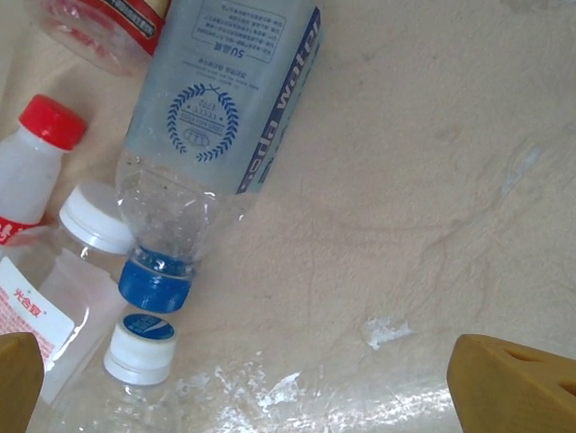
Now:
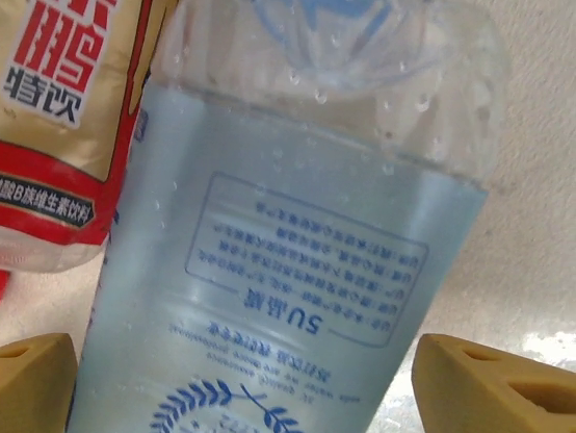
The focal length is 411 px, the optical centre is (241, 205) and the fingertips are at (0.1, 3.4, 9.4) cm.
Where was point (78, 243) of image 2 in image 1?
[145, 47]
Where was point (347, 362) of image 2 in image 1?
[253, 69]
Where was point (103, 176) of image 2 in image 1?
[160, 15]
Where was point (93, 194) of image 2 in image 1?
[155, 22]
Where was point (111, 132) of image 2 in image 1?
out of view
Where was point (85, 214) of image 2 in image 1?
[151, 32]
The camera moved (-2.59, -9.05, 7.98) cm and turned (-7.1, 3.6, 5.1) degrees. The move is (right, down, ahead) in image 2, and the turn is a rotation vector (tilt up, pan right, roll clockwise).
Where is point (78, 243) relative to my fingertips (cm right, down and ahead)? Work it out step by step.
In image 1: (145, 47)
Lens distortion: small
Corrected for the turn = (145, 47) rotated by (7.1, -3.6, -5.1) degrees = (94, -7)
Disparity in y = -7 - 243 = -250 px
Pixels from centre = -7 - 205 = -212 px
Depth = (focal length × move down - pixels from centre × move ahead) / disparity = (411 × (-9.05) - (-212) × 7.98) / (-250) = (-3719.55 - (-1691.76)) / (-250) = -2027.79 / (-250) = 8.1 cm
Right of the camera = (x - centre x) × depth / focal length = (78 - 241) × 8.1 / 411 = -3.2 cm
Down from the camera = (y - centre y) × depth / focal length = (243 - 205) × 8.1 / 411 = 0.7 cm
Offset = (right, down, depth) - fingertips = (-3.2, 0.7, 8.1) - (0.1, 3.4, 9.4) = (-3.3, -2.7, -1.3) cm
Between the fingers? no
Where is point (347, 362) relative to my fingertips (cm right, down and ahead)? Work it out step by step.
In image 1: (253, 69)
Lens distortion: small
Corrected for the turn = (253, 69) rotated by (7.1, -3.6, -5.1) degrees = (212, 10)
Disparity in y = 10 - 362 = -352 px
Pixels from centre = 10 - 205 = -195 px
Depth = (focal length × move down - pixels from centre × move ahead) / disparity = (411 × (-9.05) - (-195) × 7.98) / (-352) = (-3719.55 - (-1556.1)) / (-352) = -2163.45 / (-352) = 6.1 cm
Right of the camera = (x - centre x) × depth / focal length = (347 - 241) × 6.1 / 411 = 1.6 cm
Down from the camera = (y - centre y) × depth / focal length = (362 - 205) × 6.1 / 411 = 2.3 cm
Offset = (right, down, depth) - fingertips = (1.6, 2.3, 6.1) - (0.1, 3.4, 9.4) = (1.5, -1.1, -3.3) cm
Between the fingers? no
